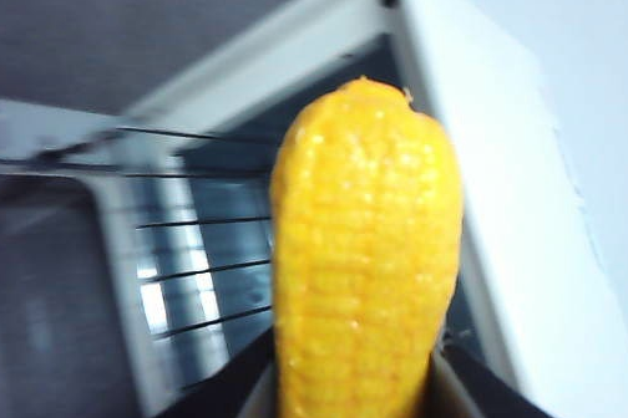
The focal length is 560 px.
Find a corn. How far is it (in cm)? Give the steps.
Location: (365, 187)
Edge pixels: (274, 303), (444, 308)
Span in the image = sqrt((444 - 274)^2 + (308 - 303)^2) = 170 px
Physical span ≈ 3.1 cm
Distance from the camera = focal length * physical span / span in the image = 560 * 3.1 / 170 = 10.2 cm
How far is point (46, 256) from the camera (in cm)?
27.0
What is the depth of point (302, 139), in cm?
9.8
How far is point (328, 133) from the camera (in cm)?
9.7
